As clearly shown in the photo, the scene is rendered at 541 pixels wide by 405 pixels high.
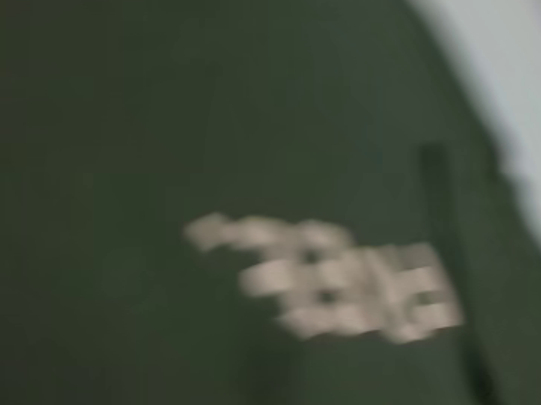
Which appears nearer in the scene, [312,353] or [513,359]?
[312,353]

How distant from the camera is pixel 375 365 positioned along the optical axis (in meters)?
0.38

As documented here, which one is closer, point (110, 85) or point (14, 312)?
point (14, 312)

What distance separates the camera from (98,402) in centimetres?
26.1

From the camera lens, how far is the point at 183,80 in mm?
373

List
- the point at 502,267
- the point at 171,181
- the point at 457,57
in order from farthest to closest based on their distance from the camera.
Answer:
the point at 457,57 → the point at 502,267 → the point at 171,181

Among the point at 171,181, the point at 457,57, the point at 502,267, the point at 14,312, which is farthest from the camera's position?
the point at 457,57

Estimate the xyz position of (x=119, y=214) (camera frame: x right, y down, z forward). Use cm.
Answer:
(-5.0, 0.4, 30.6)

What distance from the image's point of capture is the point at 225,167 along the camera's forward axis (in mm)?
365

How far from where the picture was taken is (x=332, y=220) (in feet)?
1.33

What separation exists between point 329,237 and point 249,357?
9.4cm

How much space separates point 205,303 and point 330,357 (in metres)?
0.07

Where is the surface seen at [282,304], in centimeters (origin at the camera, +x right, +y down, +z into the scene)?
(0.5, 3.9, 34.8)

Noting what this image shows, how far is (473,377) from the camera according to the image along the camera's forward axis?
43.5 cm

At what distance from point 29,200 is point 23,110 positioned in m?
0.03

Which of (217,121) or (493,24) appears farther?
(493,24)

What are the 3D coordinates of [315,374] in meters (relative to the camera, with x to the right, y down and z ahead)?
(0.017, 0.065, 0.344)

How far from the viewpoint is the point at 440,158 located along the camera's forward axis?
20.59 inches

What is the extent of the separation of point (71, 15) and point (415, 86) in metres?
0.26

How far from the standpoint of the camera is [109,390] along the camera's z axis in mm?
266

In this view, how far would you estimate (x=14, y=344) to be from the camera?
9.88 inches

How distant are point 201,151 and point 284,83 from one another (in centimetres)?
8.8

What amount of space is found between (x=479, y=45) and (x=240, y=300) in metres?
0.40
